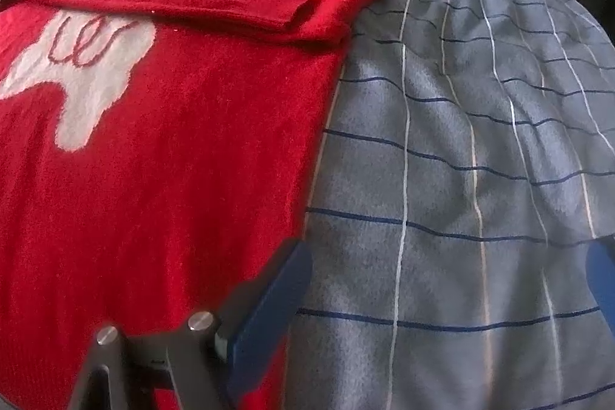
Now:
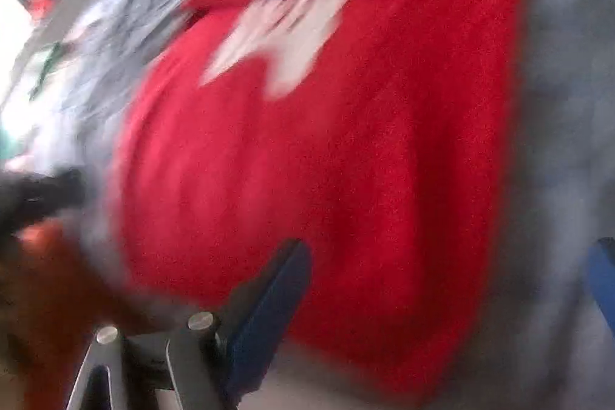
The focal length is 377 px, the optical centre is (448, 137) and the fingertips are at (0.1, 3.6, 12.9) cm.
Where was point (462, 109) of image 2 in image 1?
[249, 225]
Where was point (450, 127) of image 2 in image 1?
[235, 244]
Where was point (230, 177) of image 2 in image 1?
[1, 242]
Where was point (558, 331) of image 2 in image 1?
out of view
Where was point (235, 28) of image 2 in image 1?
[36, 39]
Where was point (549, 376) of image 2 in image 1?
out of view
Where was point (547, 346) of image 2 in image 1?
out of view
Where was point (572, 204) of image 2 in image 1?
[359, 341]
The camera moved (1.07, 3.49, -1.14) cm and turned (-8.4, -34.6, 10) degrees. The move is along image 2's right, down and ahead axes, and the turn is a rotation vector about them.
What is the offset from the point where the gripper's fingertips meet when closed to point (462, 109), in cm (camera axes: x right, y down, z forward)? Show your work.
Match in image 1: (249, 225)
Lens distortion: too large to triangulate
Depth by eye ≈ 18.6 cm
Right of the camera = (x − centre x) × depth ÷ focal length = (462 − 448) × 18.6 ÷ 377 = 0.7 cm
Down from the camera = (y − centre y) × depth ÷ focal length = (109 − 137) × 18.6 ÷ 377 = -1.4 cm
Offset = (right, down, depth) − fingertips = (0.7, -1.4, 18.6) − (0.1, 3.6, 12.9) = (0.6, -5.0, 5.7) cm
Would the fingertips close on that exact spot? no
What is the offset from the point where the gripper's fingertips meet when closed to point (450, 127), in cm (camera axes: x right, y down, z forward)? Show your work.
Match in image 1: (235, 244)
Lens distortion: too large to triangulate
Depth by eye ≈ 18.3 cm
Right of the camera = (x − centre x) × depth ÷ focal length = (450 − 448) × 18.3 ÷ 377 = 0.1 cm
Down from the camera = (y − centre y) × depth ÷ focal length = (127 − 137) × 18.3 ÷ 377 = -0.5 cm
Offset = (right, down, depth) − fingertips = (0.1, -0.5, 18.3) − (0.1, 3.6, 12.9) = (0.0, -4.1, 5.4) cm
Would the fingertips close on that exact spot? no
